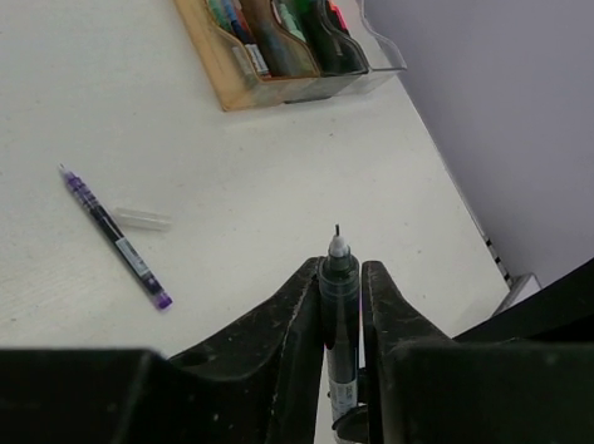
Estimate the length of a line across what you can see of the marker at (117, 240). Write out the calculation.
Actual span ≈ 12.2 cm
Opposite edges: (62, 166), (166, 306)
Span in pixels = sqrt((166 - 62)^2 + (306 - 166)^2) = 174 px
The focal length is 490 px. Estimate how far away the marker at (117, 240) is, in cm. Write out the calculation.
Depth = focal length * actual span / span in pixels = 490 * 12.2 / 174 = 34.4 cm
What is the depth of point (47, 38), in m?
0.367
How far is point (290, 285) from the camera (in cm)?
11.8
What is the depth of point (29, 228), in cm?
31.5
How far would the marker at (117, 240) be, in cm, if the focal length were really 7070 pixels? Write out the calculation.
Depth = focal length * actual span / span in pixels = 7070 * 12.2 / 174 = 495.7 cm
